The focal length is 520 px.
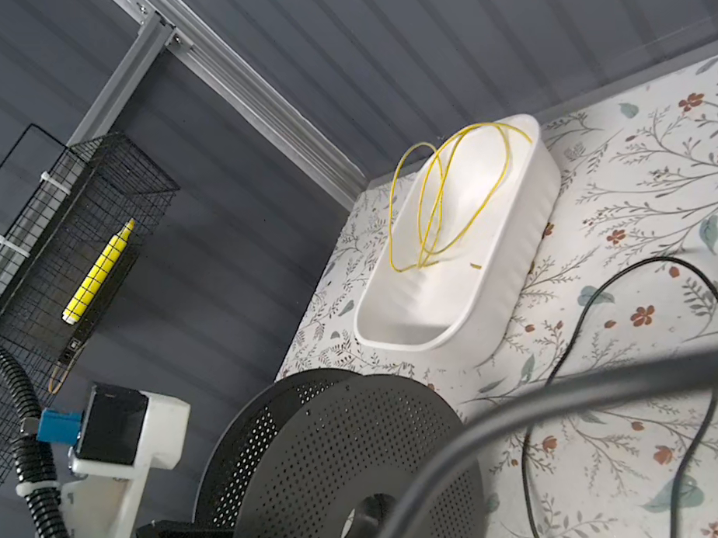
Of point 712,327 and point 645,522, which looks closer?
point 645,522

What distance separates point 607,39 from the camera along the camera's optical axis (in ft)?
1.836

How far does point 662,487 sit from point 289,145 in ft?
2.306

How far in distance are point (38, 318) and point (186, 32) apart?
16.66 inches

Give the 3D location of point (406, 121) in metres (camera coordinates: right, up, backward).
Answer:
(0.064, 0.192, -0.774)

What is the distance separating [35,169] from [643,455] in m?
0.710

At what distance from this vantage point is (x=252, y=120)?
0.842 metres

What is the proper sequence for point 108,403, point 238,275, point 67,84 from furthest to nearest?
1. point 238,275
2. point 67,84
3. point 108,403

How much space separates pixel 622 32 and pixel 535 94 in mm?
115

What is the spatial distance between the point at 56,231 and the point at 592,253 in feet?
1.999

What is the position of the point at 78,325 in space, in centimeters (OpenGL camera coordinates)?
(-29.2, -5.7, -52.6)

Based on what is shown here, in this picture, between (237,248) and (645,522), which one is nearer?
(645,522)

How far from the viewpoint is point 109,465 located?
0.713 feet

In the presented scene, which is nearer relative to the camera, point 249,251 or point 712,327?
point 712,327

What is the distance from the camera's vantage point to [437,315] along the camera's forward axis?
0.560 meters

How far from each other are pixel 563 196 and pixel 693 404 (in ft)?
0.783

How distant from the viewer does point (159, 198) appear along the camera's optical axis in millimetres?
731

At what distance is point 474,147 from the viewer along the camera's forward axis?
1.899ft

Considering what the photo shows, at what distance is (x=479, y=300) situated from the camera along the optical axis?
43.7 cm

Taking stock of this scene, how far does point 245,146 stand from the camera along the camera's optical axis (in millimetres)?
835

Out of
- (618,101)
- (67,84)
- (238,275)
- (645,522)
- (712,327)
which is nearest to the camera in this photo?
(645,522)

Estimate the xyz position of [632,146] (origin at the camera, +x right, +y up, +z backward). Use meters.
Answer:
(0.241, 0.099, -0.490)

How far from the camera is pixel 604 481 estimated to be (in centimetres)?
34.1
